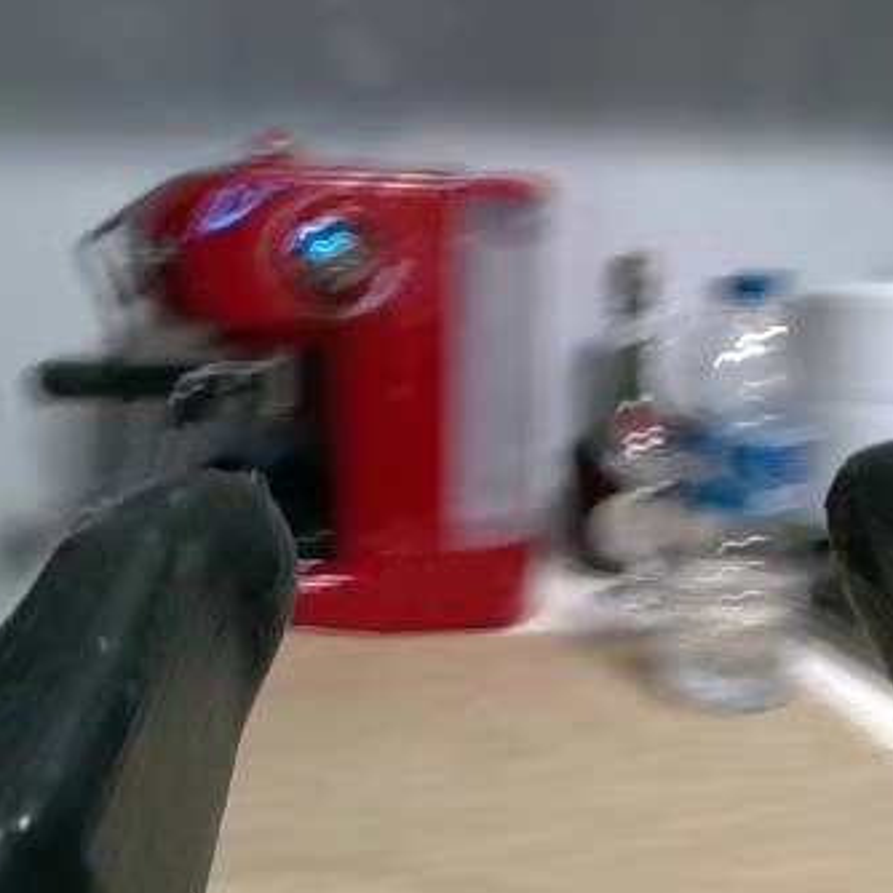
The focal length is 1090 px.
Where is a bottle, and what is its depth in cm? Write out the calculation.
Pixel: (747, 434)
Edges: (683, 484), (800, 498)
Apparent span = sqrt((800 - 683)^2 + (498 - 484)^2) = 118 px
Actual span ≈ 5.5 cm
Distance = focal length * actual span / apparent span = 1090 * 5.5 / 118 = 50.8 cm
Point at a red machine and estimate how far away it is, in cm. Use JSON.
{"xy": [391, 274], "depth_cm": 62.6}
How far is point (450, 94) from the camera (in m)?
0.856
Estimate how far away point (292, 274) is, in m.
0.613
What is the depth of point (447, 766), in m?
0.439
